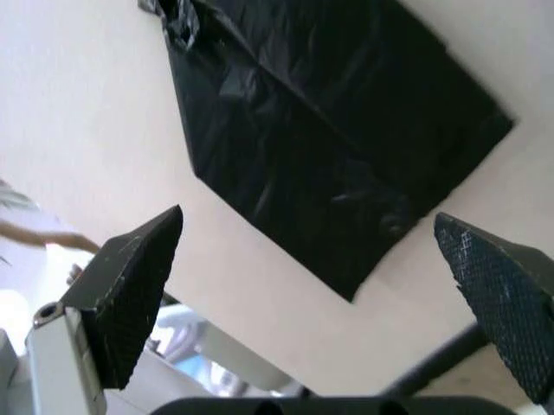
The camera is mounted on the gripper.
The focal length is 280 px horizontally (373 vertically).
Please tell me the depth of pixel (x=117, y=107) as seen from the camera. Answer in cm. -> 54.9 cm.
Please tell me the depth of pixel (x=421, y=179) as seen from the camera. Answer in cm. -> 39.0 cm.
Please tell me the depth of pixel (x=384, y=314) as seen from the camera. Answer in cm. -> 60.0 cm.
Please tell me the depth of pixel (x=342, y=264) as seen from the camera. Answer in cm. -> 49.0 cm.
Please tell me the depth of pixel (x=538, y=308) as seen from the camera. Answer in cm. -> 6.9 cm.
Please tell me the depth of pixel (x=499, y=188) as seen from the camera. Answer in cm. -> 42.9 cm.
